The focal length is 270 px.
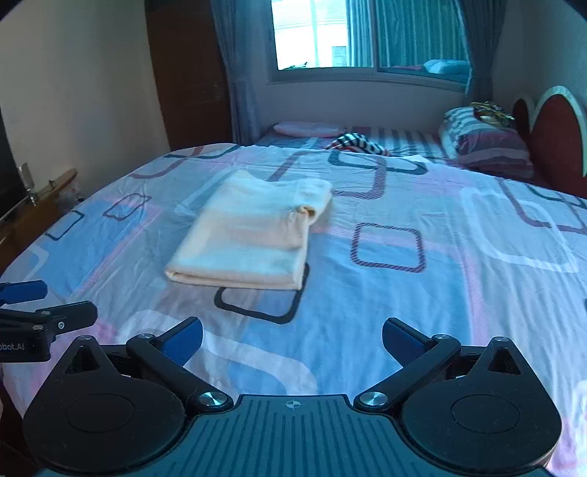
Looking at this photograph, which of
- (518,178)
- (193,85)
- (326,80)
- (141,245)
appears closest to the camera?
(141,245)

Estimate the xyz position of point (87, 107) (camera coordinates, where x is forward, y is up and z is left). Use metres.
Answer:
(1.559, 1.235, 1.741)

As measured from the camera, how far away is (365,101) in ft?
5.925

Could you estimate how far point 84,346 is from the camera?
6.8cm

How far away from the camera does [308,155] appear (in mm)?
694

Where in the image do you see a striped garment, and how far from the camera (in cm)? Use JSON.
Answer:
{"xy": [357, 143], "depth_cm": 107.8}

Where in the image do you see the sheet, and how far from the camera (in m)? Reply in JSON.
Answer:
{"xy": [421, 312], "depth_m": 0.277}

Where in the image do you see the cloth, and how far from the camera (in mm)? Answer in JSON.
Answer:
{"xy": [253, 235], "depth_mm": 371}

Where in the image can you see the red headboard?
(550, 139)

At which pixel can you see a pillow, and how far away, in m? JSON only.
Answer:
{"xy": [484, 141], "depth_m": 1.132}

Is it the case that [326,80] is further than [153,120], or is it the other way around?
[153,120]

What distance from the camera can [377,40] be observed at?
4.986 feet

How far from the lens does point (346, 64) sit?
183.9 centimetres

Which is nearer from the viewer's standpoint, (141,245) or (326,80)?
(141,245)

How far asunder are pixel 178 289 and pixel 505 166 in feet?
5.303

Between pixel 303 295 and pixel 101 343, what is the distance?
261 millimetres

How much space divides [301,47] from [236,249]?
7.596 ft

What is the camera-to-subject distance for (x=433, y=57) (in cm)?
174.5

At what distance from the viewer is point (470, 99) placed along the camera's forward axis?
1.466 metres

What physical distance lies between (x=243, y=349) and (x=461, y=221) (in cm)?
40.1

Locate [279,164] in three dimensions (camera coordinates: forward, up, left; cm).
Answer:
(65.4, 22.0, 3.5)

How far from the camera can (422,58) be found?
178.4 cm

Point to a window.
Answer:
(371, 35)
